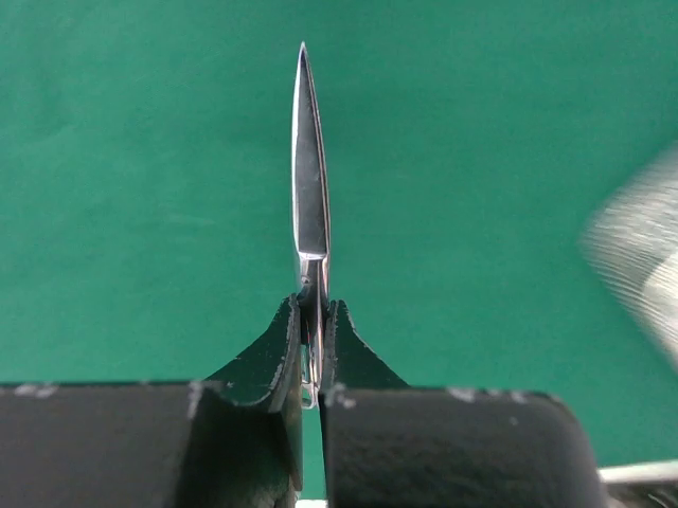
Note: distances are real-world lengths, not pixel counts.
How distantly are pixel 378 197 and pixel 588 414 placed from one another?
0.975ft

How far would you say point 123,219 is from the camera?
0.709ft

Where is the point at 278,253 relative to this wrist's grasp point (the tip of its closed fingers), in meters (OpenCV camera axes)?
(-0.028, -0.020, 0.088)

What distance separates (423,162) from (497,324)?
13.7cm

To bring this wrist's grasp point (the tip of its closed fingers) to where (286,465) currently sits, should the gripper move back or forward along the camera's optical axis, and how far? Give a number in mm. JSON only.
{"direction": "back", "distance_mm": 91}

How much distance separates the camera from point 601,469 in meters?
0.422

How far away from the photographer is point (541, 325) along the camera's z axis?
29.3cm

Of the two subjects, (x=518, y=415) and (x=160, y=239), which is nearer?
(x=518, y=415)

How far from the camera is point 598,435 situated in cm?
38.7

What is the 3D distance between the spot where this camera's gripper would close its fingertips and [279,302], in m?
0.113

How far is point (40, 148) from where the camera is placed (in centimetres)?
19.2

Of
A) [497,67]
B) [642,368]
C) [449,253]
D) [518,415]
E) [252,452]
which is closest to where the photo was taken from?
[518,415]

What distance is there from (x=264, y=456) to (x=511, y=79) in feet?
0.666

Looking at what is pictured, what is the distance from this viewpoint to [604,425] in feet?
1.240

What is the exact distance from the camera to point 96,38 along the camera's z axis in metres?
0.170

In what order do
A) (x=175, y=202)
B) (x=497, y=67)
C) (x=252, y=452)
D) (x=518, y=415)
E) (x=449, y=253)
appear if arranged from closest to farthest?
(x=518, y=415) < (x=252, y=452) < (x=497, y=67) < (x=175, y=202) < (x=449, y=253)

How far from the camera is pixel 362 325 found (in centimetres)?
27.5

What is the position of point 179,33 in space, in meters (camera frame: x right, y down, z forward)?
(-0.066, -0.094, 0.172)

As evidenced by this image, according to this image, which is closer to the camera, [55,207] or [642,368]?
[55,207]

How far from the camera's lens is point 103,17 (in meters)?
0.167

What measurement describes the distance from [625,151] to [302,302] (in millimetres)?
207

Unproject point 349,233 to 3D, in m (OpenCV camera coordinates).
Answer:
(0.007, -0.014, 0.235)

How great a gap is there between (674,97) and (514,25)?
0.099 metres

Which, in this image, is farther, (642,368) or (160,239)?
(642,368)

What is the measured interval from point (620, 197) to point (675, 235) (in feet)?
0.115

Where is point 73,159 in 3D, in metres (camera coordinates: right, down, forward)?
(-0.125, -0.048, 0.196)

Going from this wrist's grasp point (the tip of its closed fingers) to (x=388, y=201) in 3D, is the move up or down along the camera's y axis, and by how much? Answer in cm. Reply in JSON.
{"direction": "up", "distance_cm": 4.8}
